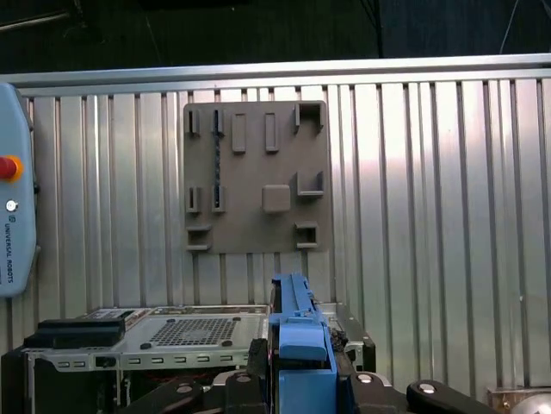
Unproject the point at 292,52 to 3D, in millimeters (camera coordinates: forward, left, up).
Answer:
(1282, -64, 598)

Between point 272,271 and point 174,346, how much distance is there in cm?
18.9

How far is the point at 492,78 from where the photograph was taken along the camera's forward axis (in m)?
0.49

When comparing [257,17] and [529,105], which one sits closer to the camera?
[529,105]

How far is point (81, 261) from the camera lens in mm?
494

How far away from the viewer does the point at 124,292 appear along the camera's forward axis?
0.49 meters

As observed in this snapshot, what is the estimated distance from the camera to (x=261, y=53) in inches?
50.64

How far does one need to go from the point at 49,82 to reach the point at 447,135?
58.8 cm

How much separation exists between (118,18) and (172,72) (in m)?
1.09

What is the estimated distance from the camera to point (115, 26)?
1312 millimetres

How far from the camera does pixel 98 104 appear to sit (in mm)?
497

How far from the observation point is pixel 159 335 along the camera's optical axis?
1.211 feet

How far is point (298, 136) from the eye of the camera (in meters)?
0.48

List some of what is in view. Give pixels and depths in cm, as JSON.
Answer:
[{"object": "teach pendant", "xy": [13, 216], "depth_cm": 45.3}]

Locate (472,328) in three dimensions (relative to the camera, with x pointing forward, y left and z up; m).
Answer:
(0.493, -0.287, -0.171)

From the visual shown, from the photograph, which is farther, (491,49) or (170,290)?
(491,49)

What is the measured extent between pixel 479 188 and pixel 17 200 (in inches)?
25.43

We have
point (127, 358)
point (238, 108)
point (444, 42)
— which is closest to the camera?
point (127, 358)
